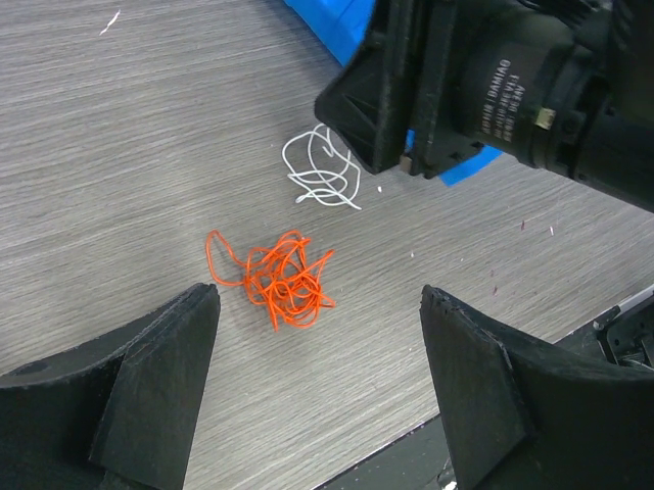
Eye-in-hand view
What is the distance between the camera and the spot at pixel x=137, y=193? 28.1 cm
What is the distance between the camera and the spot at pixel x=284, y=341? 29.6 cm
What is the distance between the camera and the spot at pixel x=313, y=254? 31.3 cm
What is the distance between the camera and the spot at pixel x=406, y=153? 19.3 cm
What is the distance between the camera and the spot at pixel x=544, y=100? 14.4 cm
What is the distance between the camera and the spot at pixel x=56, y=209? 26.3 cm
